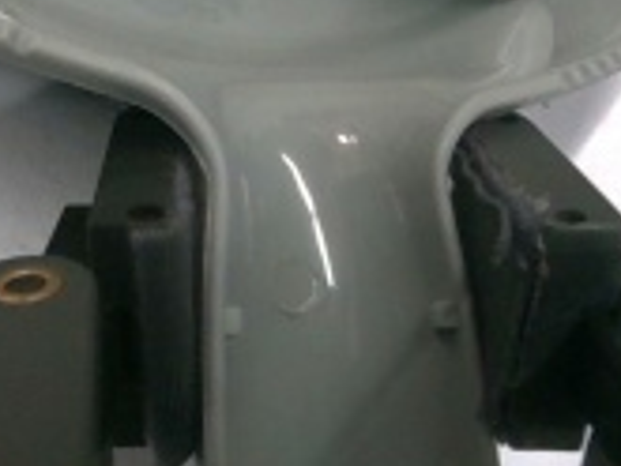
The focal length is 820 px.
**Question:** Checking: how far is pixel [314, 227] from my camera right now?
**Answer:** 9.0 cm

**Question:** distance camera pixel [351, 118]
**Answer:** 9.8 cm

**Question:** Tell me the distance from the camera to pixel [525, 343].
**Answer:** 8.0 cm

**Question:** Check whether the distance from the camera to pixel [397, 302] is below 3 cm. Return a boolean.
**Answer:** false

**Question:** How far away from the viewer does pixel [333, 152] sit?
**Answer:** 9.5 cm

**Question:** What is the depth value of pixel [28, 347]?
**Answer:** 6.6 cm

**Question:** More than 4 cm between the camera and pixel [592, 310]? Return a boolean.
**Answer:** true

**Question:** Checking: how far is pixel [397, 302] from pixel [314, 227]?
**Answer:** 1.2 cm

